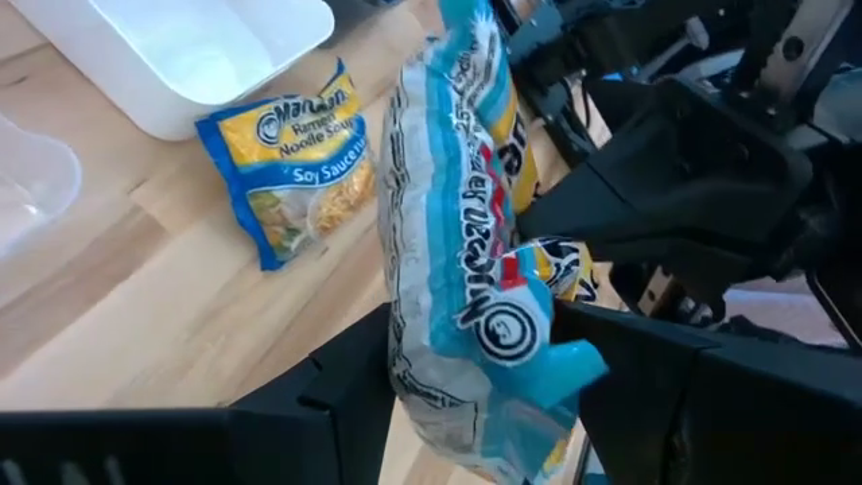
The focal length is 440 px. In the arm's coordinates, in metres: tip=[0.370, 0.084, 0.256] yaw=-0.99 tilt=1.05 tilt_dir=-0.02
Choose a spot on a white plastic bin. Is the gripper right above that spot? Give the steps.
White plastic bin: pixel (178, 55)
Going straight down, the gripper lands at: (176, 400)
Gap right in the image ≈ -0.060 m
Gap up in the image ≈ 0.224 m
Image right, in the arm's axes = (cos(yaw), sin(yaw)) = (cos(-0.99), sin(-0.99)) = (0.549, -0.836)
Image up, in the arm's axes = (-sin(yaw), cos(yaw)) = (0.836, 0.549)
Move = gap right · image right + gap up · image up = -0.060 · (0.549, -0.836) + 0.224 · (0.836, 0.549) = (0.154, 0.173) m
New position = tip + move = (0.370, 0.084) + (0.154, 0.173) = (0.524, 0.257) m
Length of the move = √(0.154² + 0.173²) = 0.232 m
Lined up (within 0.02 m)? 0.232 ≥ 0.02, so no
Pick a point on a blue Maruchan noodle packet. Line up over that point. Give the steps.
Blue Maruchan noodle packet: pixel (489, 383)
Going straight down, the gripper lands at: (176, 400)
Gap right in the image ≈ -0.018 m (as if seen from straight overhead; perspective puts the point's pixel right of the landing spot)
Gap up in the image ≈ -0.018 m (as if seen from straight overhead; perspective puts the point's pixel above the landing spot)
Image right, in the arm's axes = (cos(yaw), sin(yaw)) = (cos(-0.99), sin(-0.99)) = (0.549, -0.836)
Image up, in the arm's axes = (-sin(yaw), cos(yaw)) = (0.836, 0.549)
Move = gap right · image right + gap up · image up = -0.018 · (0.549, -0.836) + (-0.018) · (0.836, 0.549) = (-0.025, 0.005) m
New position = tip + move = (0.370, 0.084) + (-0.025, 0.005) = (0.345, 0.089) m
Length of the move = √((-0.025)² + 0.005²) = 0.025 m
Lined up to begin with (within 0.02 m)? 0.025 ≥ 0.02, so no
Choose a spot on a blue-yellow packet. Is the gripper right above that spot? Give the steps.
Blue-yellow packet: pixel (286, 143)
Going straight down, the gripper lands at: (176, 400)
Gap right in the image ≈ 0.012 m
Gap up in the image ≈ 0.164 m
Image right, in the arm's axes = (cos(yaw), sin(yaw)) = (cos(-0.99), sin(-0.99)) = (0.549, -0.836)
Image up, in the arm's axes = (-sin(yaw), cos(yaw)) = (0.836, 0.549)
Move = gap right · image right + gap up · image up = 0.012 · (0.549, -0.836) + 0.164 · (0.836, 0.549) = (0.144, 0.080) m
New position = tip + move = (0.370, 0.084) + (0.144, 0.080) = (0.514, 0.164) m
Length of the move = √(0.144² + 0.080²) = 0.165 m
Lined up (within 0.02 m)? 0.165 ≥ 0.02, so no
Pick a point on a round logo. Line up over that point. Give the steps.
Round logo: pixel (267, 123)
Going straight down, the gripper lands at: (176, 400)
Gap right in the image ≈ -0.007 m (as if seen from straight overhead; perspective puts the point's pixel right of the landing spot)
Gap up in the image ≈ 0.164 m
Image right, in the arm's axes = (cos(yaw), sin(yaw)) = (cos(-0.99), sin(-0.99)) = (0.549, -0.836)
Image up, in the arm's axes = (-sin(yaw), cos(yaw)) = (0.836, 0.549)
Move = gap right · image right + gap up · image up = -0.007 · (0.549, -0.836) + 0.164 · (0.836, 0.549) = (0.133, 0.096) m
New position = tip + move = (0.370, 0.084) + (0.133, 0.096) = (0.503, 0.180) m
Length of the move = √(0.133² + 0.096²) = 0.164 m
Lined up to begin with (within 0.02 m)? 0.164 ≥ 0.02, so no
